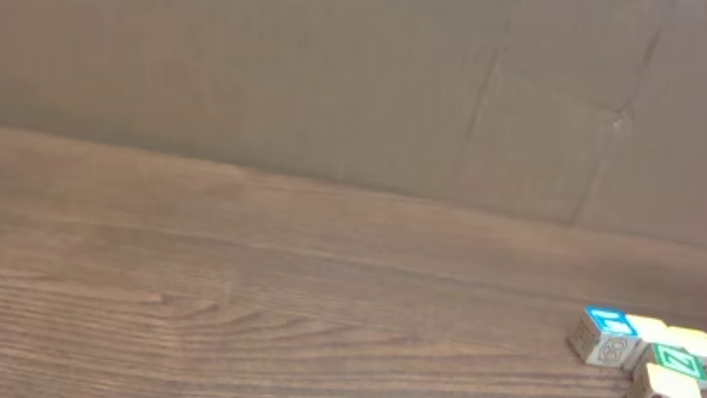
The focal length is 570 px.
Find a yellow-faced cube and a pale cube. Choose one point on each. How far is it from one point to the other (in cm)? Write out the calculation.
Yellow-faced cube: pixel (662, 397), depth ≈ 34.6 cm
Pale cube: pixel (605, 336), depth ≈ 39.5 cm
Gap across the image ≈ 3.1 cm
Depth gap = 39.5 − 34.6 = 4.9 cm
Distance = √(gap across the image² + depth gap²) = √(3.1² + 4.9²) = 5.8 cm
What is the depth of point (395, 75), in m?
0.568
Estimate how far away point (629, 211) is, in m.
0.621
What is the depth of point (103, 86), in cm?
60.1
